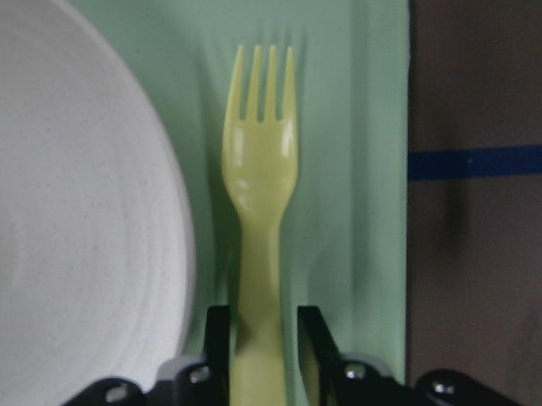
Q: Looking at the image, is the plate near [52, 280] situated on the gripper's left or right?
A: left
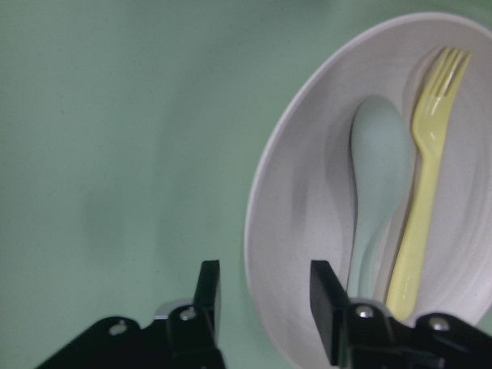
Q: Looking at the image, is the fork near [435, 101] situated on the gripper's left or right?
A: right
